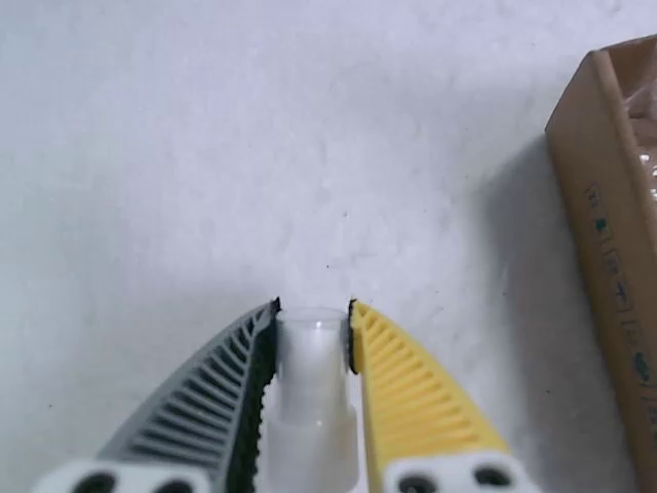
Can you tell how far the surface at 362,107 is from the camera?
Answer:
20.2 centimeters.
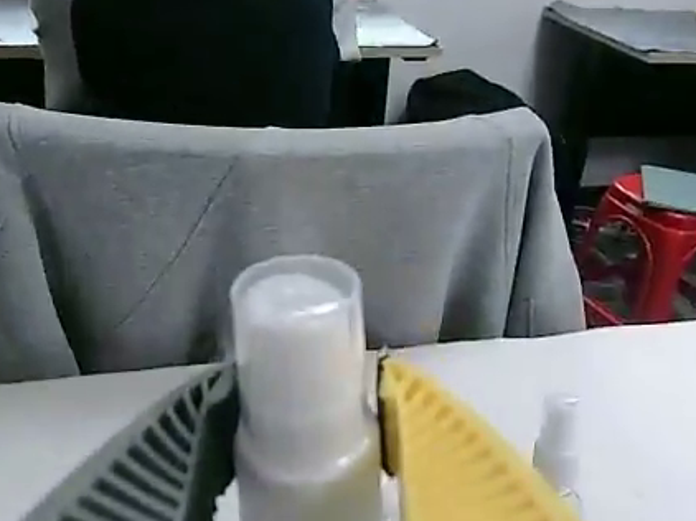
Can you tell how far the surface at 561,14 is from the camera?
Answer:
209.5 centimeters.
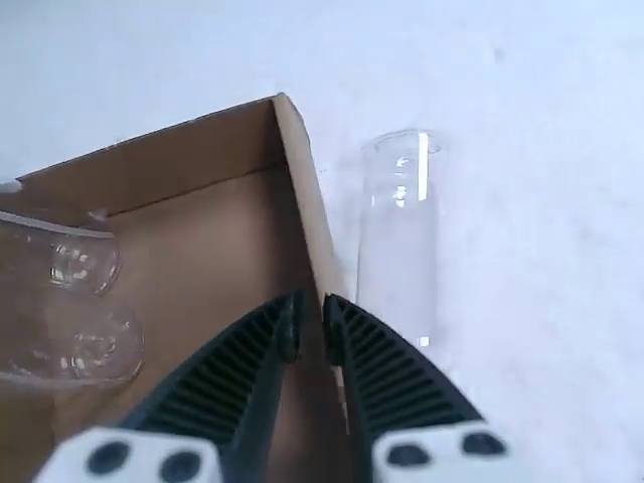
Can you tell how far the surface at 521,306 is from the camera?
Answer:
20.2 centimeters.
